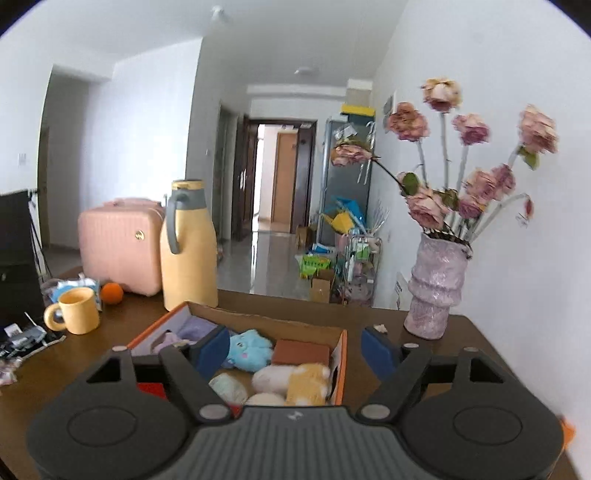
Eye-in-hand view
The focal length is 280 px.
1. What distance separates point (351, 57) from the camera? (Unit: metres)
2.59 m, roughly.
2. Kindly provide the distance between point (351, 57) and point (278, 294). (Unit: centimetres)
Around 294 cm, point to point.
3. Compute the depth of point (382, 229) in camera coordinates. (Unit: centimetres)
That's 220 cm.
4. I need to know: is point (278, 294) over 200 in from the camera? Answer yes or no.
no
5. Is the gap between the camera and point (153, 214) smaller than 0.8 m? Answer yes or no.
yes
